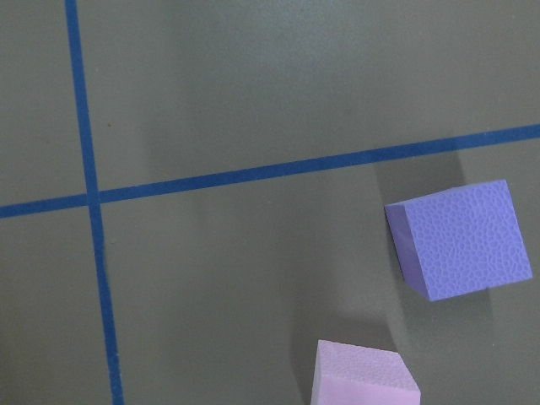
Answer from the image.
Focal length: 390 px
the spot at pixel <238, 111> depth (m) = 0.302
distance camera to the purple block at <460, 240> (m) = 0.229
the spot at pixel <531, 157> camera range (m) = 0.282
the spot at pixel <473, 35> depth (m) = 0.285
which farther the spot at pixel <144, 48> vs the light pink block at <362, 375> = spot at pixel <144, 48>
